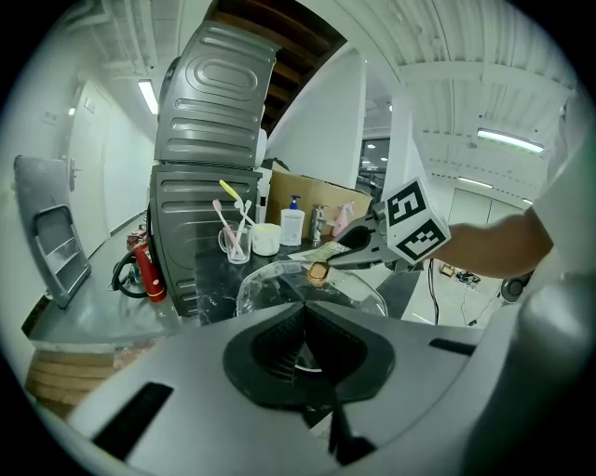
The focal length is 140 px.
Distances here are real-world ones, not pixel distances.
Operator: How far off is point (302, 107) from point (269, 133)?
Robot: roughly 63.9 centimetres
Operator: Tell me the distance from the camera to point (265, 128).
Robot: roughly 178.4 centimetres
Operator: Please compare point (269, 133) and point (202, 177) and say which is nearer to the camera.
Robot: point (202, 177)
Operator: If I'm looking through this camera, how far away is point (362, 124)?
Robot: roughly 102.9 centimetres
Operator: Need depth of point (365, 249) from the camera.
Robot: roughly 21.1 centimetres
